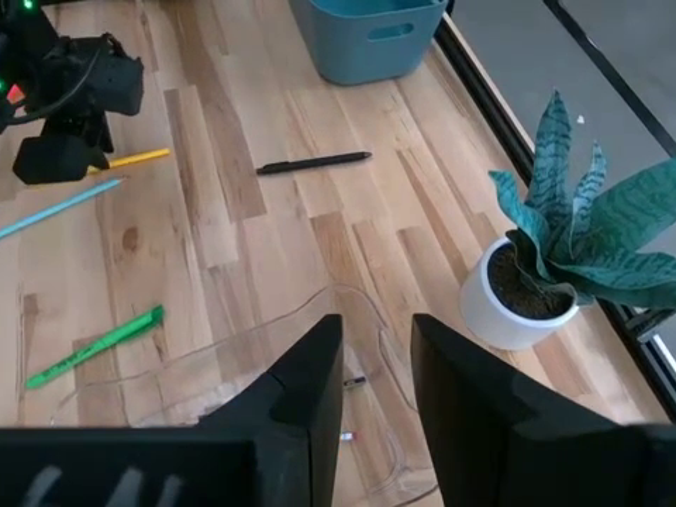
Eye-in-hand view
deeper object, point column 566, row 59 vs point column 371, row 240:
Point column 566, row 59
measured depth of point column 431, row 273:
50.9 cm
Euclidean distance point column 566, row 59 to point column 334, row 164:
194.4 cm
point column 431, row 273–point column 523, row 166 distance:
20.3 cm
